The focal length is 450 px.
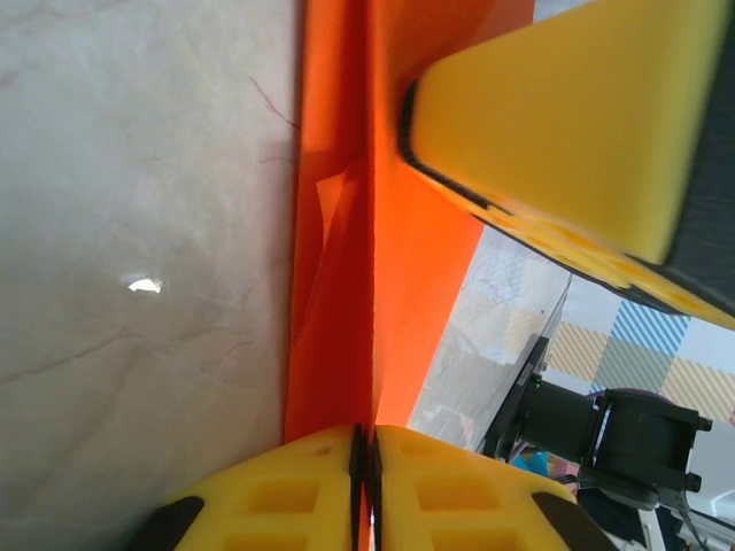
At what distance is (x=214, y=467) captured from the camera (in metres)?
0.070

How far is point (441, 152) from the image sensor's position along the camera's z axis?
70 mm

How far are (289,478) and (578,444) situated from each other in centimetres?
39.9

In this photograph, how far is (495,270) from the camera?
0.670ft

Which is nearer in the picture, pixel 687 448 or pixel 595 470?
pixel 687 448

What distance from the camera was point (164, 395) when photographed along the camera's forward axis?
0.187 ft

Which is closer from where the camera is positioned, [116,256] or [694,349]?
[116,256]

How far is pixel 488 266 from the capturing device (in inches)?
7.50

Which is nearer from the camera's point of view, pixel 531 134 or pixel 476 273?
pixel 531 134

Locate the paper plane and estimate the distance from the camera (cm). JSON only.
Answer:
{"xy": [333, 287], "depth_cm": 8.0}

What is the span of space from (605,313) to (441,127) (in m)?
0.711

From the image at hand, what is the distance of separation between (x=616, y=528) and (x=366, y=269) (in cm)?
42.8

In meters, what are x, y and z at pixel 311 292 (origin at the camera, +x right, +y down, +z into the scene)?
(-0.008, 0.003, 0.077)

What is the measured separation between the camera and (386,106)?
7.5cm

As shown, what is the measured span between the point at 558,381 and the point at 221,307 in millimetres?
778

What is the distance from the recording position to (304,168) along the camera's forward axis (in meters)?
0.067

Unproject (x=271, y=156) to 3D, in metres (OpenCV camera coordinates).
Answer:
(-0.012, -0.016, 0.061)

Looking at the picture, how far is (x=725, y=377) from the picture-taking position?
1.971 feet
